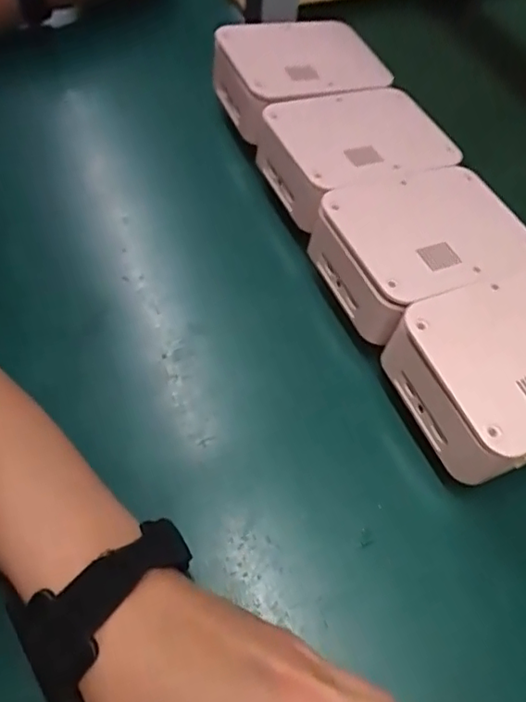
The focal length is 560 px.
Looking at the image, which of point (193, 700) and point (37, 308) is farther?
point (37, 308)

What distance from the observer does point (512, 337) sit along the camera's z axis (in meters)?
0.313

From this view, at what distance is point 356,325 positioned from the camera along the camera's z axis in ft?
1.177

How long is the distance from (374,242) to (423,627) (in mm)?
215

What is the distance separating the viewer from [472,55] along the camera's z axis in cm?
68.5

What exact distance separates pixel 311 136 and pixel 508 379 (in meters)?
0.216

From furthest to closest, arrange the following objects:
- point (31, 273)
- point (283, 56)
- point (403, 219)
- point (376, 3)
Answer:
point (31, 273) > point (376, 3) > point (283, 56) > point (403, 219)

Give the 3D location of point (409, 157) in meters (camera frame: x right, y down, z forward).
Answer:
(0.103, -0.135, 0.394)

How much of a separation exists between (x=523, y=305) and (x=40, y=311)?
0.600m

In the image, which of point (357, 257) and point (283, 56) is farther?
point (283, 56)

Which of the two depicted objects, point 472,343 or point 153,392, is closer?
point 472,343

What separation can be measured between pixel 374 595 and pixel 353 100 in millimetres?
346

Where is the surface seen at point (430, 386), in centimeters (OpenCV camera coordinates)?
(9.1, 1.9, 30.6)

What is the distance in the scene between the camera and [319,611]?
0.970 feet

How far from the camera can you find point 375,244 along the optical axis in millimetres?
340

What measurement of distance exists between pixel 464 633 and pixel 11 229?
593mm

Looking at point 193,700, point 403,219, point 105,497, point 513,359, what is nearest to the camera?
point 193,700

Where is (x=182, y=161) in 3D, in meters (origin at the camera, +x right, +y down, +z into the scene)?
(-0.069, -0.163, 0.486)

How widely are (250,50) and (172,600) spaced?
40.8cm

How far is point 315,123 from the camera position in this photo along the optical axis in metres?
0.408

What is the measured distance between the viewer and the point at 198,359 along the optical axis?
14.66 inches

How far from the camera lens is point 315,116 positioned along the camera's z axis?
0.413 m

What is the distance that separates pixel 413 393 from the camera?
326 millimetres
